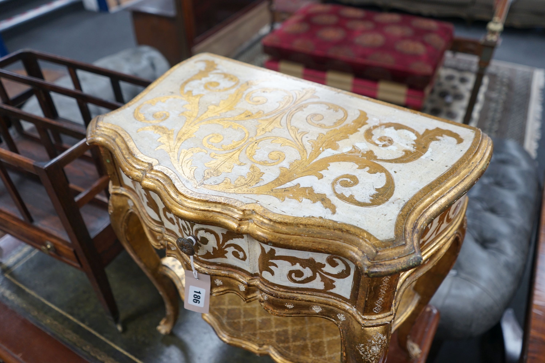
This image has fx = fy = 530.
Between the red patterned cushion located at (362, 43) and the paper auction tag located at (197, 292), the one that comes first in depth is the paper auction tag.
The paper auction tag located at (197, 292) measures 2.8 cm across.
The distance between the lens and the serpentine table top located at (295, 157) is 57.6 cm.
Between the serpentine table top located at (295, 157) and the paper auction tag located at (197, 292), the physically larger object is the serpentine table top.
The longest measurement of the red patterned cushion located at (362, 43) is around 49.9 cm.
